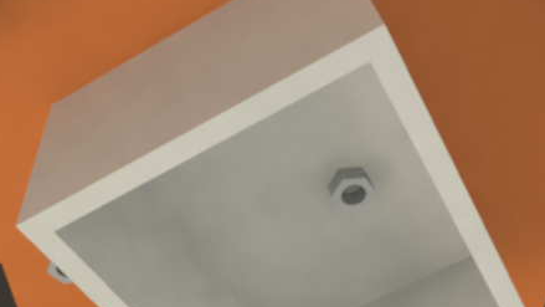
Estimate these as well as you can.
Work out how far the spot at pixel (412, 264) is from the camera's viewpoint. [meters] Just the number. 0.328
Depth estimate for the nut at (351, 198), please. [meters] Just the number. 0.299
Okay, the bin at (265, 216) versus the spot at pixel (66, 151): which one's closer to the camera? spot at pixel (66, 151)
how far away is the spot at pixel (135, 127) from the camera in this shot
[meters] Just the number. 0.217
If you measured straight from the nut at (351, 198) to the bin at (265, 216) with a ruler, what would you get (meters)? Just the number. 0.037
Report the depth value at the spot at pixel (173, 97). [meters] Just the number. 0.219
